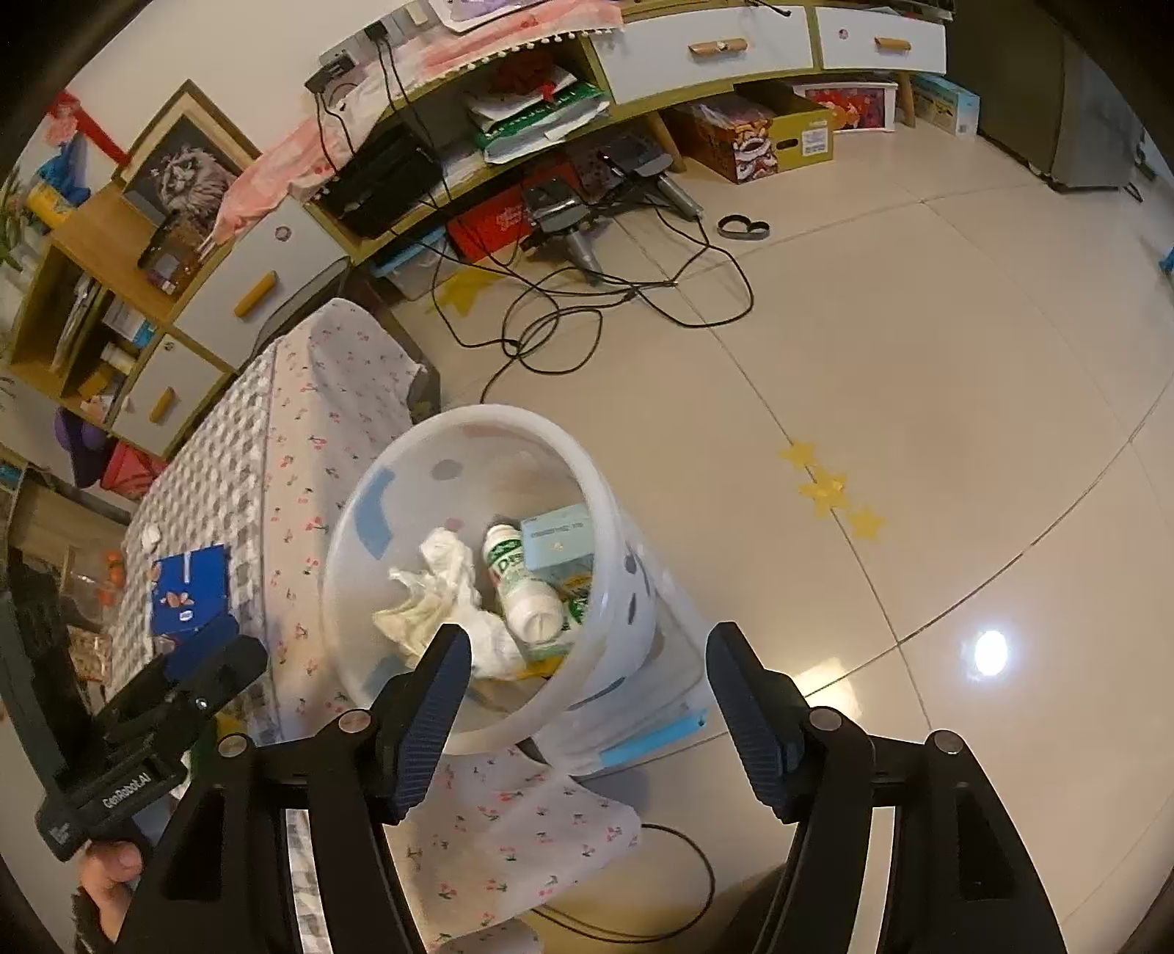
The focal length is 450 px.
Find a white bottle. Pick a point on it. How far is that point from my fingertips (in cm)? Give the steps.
Where the fingertips would meet: pixel (593, 641), depth ≈ 12.9 cm
White bottle: pixel (532, 607), depth ≈ 27.2 cm
Ahead = object depth − fingertip depth = 27.2 − 12.9 = 14.3 cm
Right of the fingertips ≈ -3.6 cm
Down from the fingertips ≈ 2.0 cm
Distance = √(ahead² + right² + down²) = √(14.3² + (-3.6)² + 2.0²) = 14.9 cm
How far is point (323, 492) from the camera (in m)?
0.285
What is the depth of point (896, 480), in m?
0.436
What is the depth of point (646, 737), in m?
0.328
